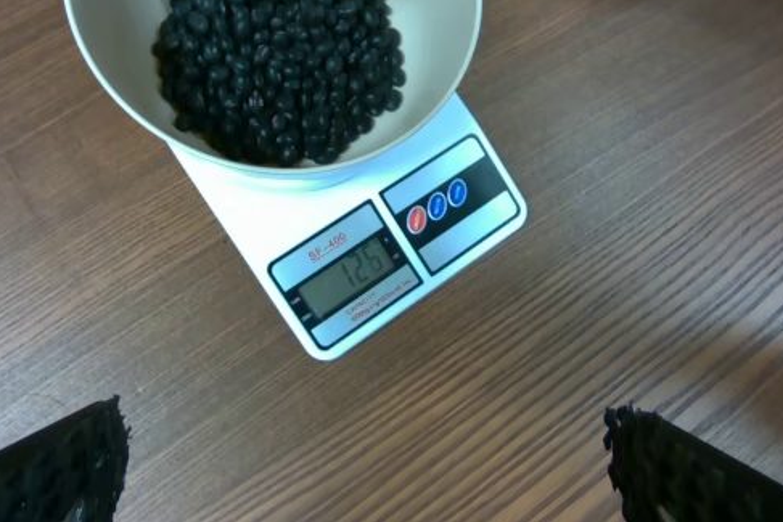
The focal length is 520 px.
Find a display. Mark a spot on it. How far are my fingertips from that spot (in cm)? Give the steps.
Where the fingertips would meet: at (375, 433), depth ≈ 9.5 cm
Display: at (364, 265), depth ≈ 28.7 cm
Forward = object depth − fingertip depth = 28.7 − 9.5 = 19.2 cm
Right of the fingertips ≈ -0.8 cm
Down from the fingertips ≈ -2.4 cm
Total distance = √(forward² + right² + down²) = √(19.2² + (-0.8)² + (-2.4)²) = 19.4 cm
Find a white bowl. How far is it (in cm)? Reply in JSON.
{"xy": [116, 4], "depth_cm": 22.8}
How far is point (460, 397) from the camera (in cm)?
30.4
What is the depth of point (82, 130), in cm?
28.8
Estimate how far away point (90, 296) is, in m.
0.279
